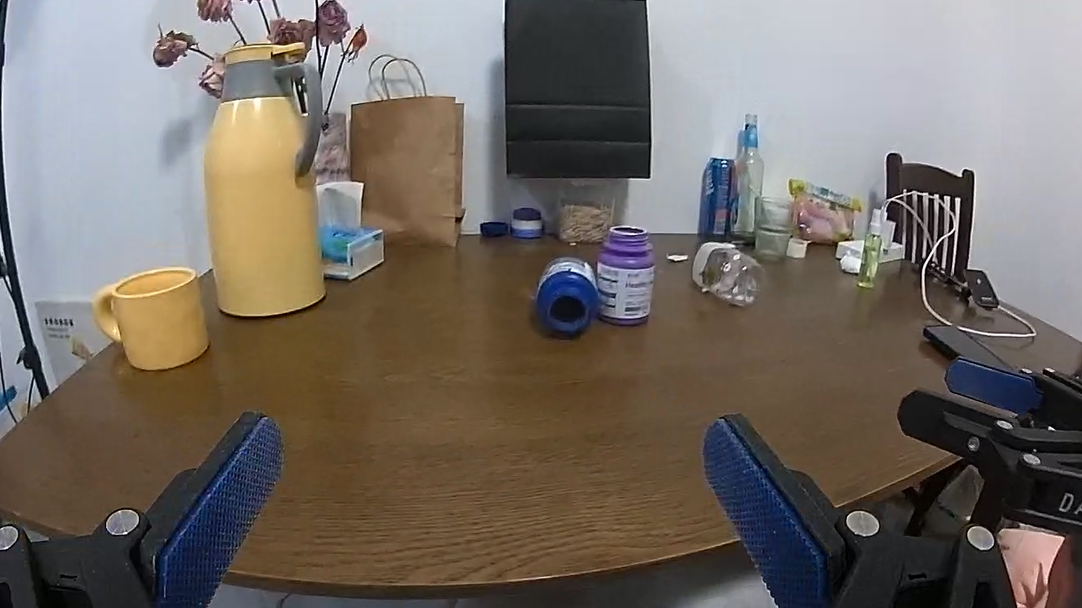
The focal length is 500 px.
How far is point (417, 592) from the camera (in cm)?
20.6
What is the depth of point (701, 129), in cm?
94.7
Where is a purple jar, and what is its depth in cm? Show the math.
Position in the image: (627, 262)
Endpoints: (626, 227), (626, 324)
Apparent span = 324 − 227 = 97 px
Actual span ≈ 10.4 cm
Distance from the camera = focal length × actual span / apparent span = 500 × 10.4 / 97 = 53.6 cm
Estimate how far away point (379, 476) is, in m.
0.286
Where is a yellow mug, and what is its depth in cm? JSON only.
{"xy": [150, 313], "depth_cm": 37.6}
